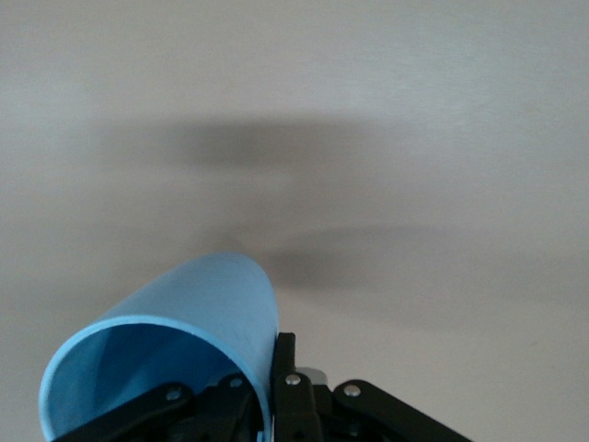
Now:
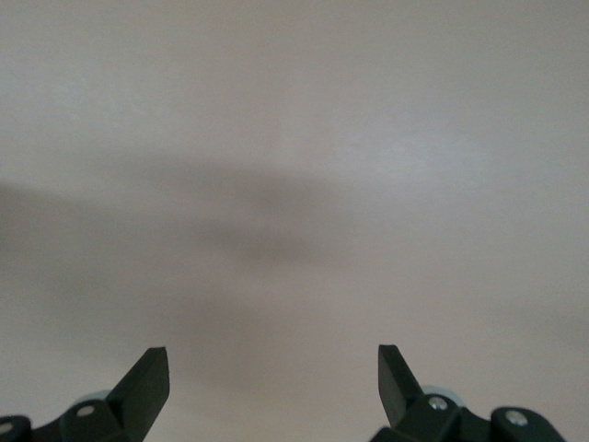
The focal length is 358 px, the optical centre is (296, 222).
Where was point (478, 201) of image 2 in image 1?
[478, 141]
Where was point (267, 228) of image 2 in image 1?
[131, 253]
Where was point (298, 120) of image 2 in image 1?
[124, 56]
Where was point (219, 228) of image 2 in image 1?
[61, 265]
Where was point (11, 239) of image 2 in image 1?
out of view
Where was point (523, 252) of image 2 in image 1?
[575, 220]
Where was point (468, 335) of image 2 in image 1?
[493, 370]
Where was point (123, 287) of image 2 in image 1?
out of view
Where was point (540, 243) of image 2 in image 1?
out of view
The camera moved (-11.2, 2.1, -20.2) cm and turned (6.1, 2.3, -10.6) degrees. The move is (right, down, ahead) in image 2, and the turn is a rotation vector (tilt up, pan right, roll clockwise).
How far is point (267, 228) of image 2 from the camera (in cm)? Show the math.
In image 1: (131, 253)
Lens distortion: small
Without the rotation = (131, 253) rotated by (-6.1, -2.3, 10.6) degrees = (105, 259)
Shift in x = 105 - 267 = -162 px
Pixels from centre = 105 - 296 = -191 px
Depth = (focal length * move right - pixels from centre * move ahead) / shift = (358 * (-11.2) - (-191) * (-20.2)) / (-162) = (-4009.6 - 3858.2) / (-162) = -7867.8 / (-162) = 48.6 cm
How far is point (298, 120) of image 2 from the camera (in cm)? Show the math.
In image 1: (124, 56)
Lens distortion: small
Without the rotation = (124, 56) rotated by (-6.1, -2.3, 10.6) degrees = (144, 69)
Shift in x = 144 - 298 = -154 px
Pixels from centre = 144 - 296 = -152 px
Depth = (focal length * move right - pixels from centre * move ahead) / shift = (358 * (-11.2) - (-152) * (-20.2)) / (-154) = (-4009.6 - 3070.4) / (-154) = -7080 / (-154) = 46.0 cm
